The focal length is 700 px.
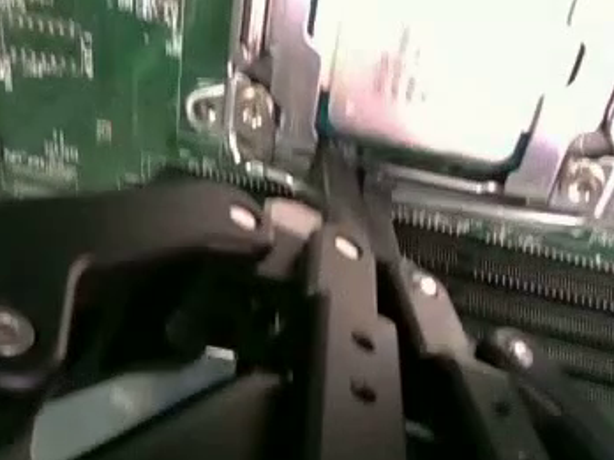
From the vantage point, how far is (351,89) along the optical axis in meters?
0.140

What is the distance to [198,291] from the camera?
105 millimetres

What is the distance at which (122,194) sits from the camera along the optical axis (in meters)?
0.101

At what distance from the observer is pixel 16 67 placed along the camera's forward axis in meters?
0.164

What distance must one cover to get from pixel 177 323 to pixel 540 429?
57 millimetres

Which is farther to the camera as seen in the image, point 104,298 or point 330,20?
point 330,20

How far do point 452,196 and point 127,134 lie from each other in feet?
0.253

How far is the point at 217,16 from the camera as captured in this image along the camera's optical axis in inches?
5.77

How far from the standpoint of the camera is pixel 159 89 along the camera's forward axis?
0.158 m

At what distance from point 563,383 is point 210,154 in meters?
0.092

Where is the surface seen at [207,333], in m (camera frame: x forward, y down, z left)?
(0.108, 0.016, 0.015)

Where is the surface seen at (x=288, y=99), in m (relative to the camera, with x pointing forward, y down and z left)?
(0.146, -0.027, 0.004)

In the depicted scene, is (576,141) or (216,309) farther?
(576,141)

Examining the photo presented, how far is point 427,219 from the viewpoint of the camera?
6.30 inches

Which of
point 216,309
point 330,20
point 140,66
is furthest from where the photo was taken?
point 140,66

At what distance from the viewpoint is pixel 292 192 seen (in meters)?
0.162

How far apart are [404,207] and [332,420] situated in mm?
92

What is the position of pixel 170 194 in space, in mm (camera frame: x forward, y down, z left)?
(107, -5, 21)

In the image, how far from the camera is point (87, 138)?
17.0cm

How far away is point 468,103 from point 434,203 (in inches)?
1.08

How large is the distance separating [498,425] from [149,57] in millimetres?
109

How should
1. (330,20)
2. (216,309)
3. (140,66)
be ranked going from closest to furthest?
(216,309) → (330,20) → (140,66)

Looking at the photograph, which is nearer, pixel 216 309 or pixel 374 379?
pixel 374 379
